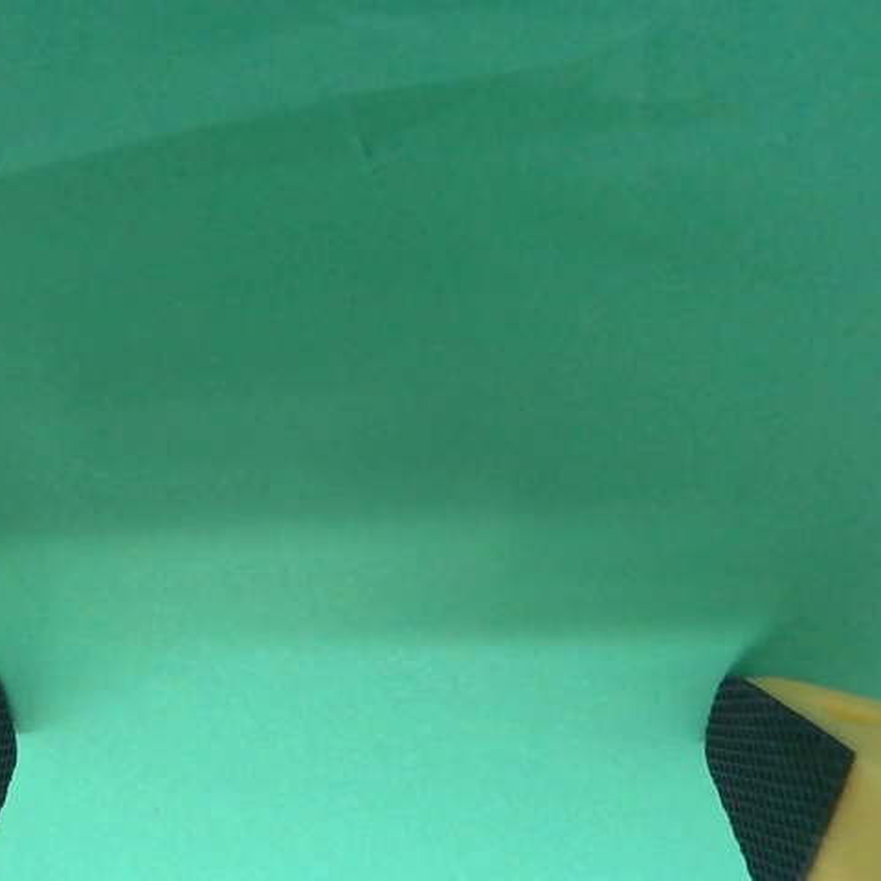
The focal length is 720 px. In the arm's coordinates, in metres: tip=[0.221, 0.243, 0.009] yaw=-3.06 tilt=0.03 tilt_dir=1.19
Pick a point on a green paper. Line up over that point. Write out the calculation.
Green paper: at (358, 459)
Where the gripper would land: (360, 704)
Offset right in the picture ~ 0.000 m
Offset up in the picture ~ 0.037 m
Picture right, in the arm's axes = (cos(yaw), sin(yaw)) = (cos(-3.06), sin(-3.06)) = (-0.997, -0.082)
Picture up, in the arm's axes = (-sin(yaw), cos(yaw)) = (0.082, -0.997)
Move = offset right * picture right + offset up * picture up = 0.000 * (-0.997, -0.082) + 0.037 * (0.082, -0.997) = (0.003, -0.037) m
New position = tip + move = (0.221, 0.243) + (0.003, -0.037) = (0.224, 0.206) m
Distance to move = sqrt(0.003**2 + (-0.037)**2) = 0.037 m
Already lined up (within 0.02 m)? 0.037 >= 0.02, so no
